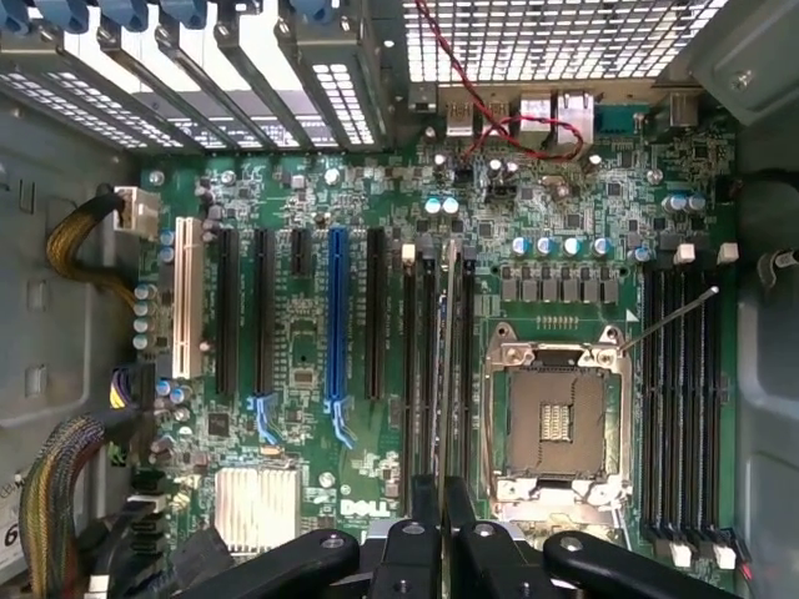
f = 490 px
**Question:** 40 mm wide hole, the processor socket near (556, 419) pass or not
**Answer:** no

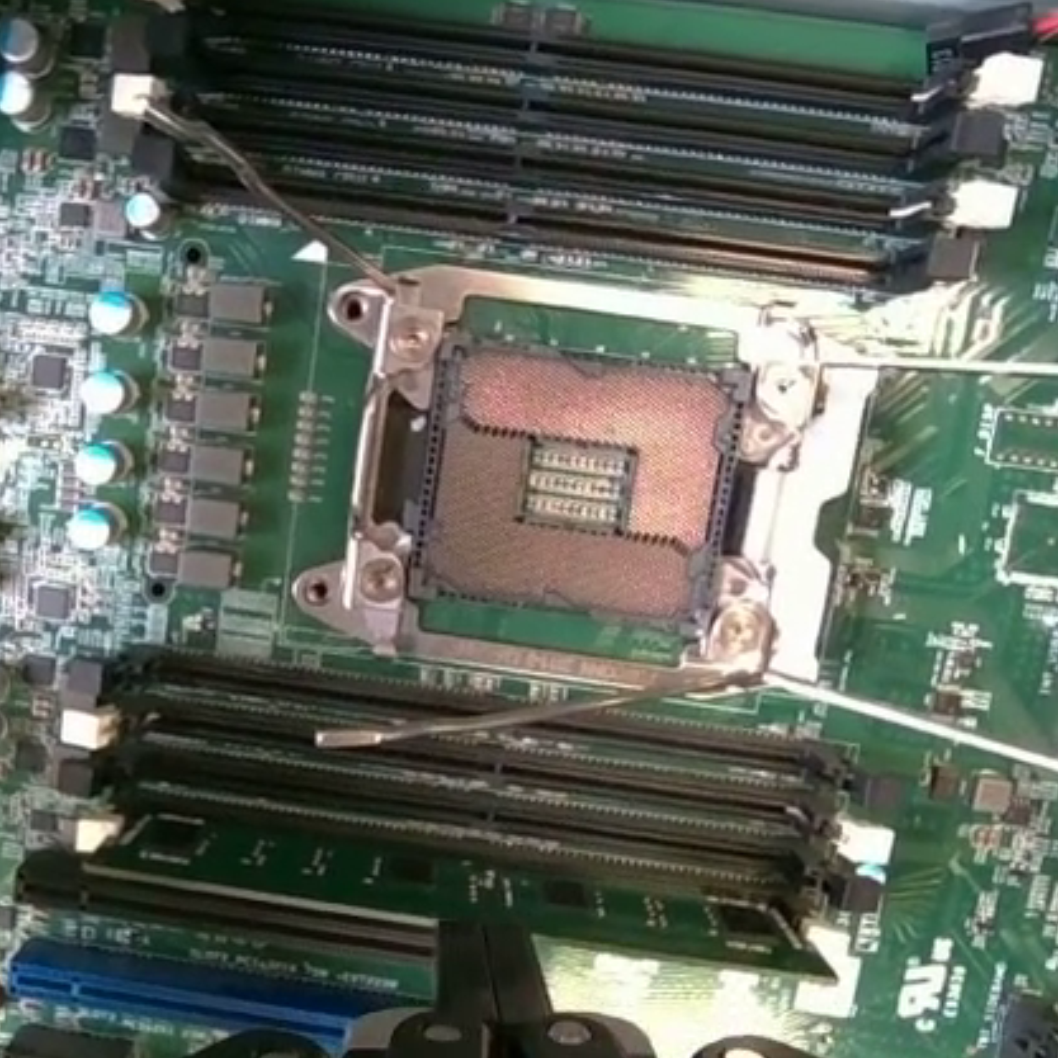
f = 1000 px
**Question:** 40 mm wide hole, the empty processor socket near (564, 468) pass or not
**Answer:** no

